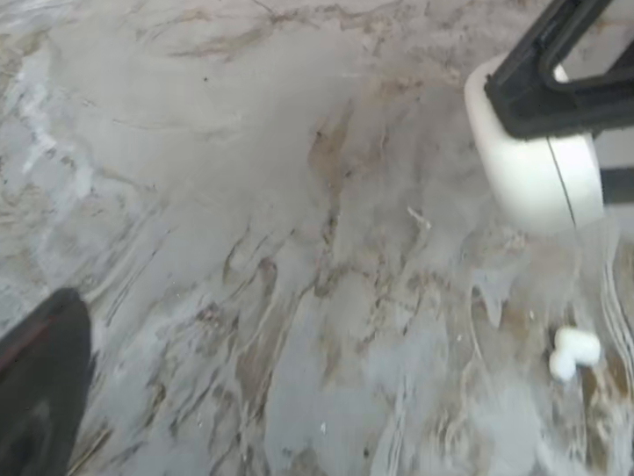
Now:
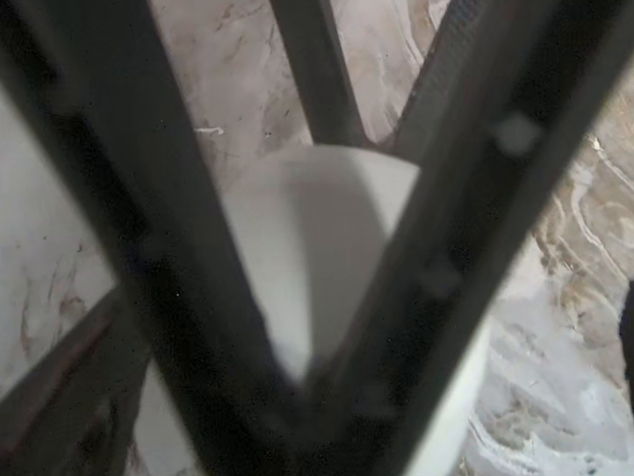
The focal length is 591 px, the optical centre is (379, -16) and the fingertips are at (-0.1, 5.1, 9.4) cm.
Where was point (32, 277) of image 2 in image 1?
[251, 227]
